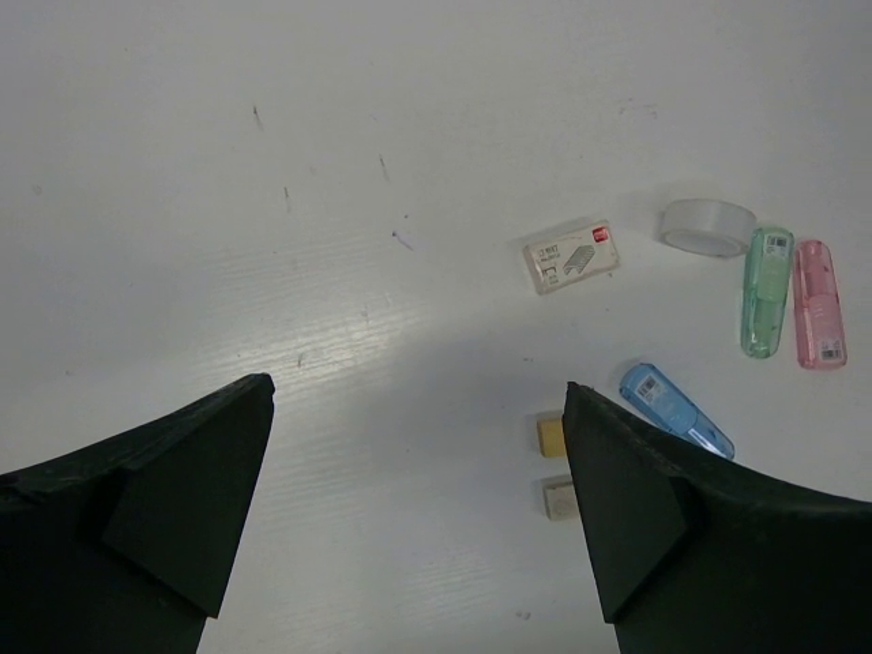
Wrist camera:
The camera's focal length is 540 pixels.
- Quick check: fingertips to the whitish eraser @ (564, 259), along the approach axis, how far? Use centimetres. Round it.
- About 16 centimeters along the axis.
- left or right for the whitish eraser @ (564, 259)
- I'd say right.
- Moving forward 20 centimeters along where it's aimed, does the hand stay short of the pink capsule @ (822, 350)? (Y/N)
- N
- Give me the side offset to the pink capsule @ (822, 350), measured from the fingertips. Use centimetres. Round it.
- 25 centimeters to the right, approximately.
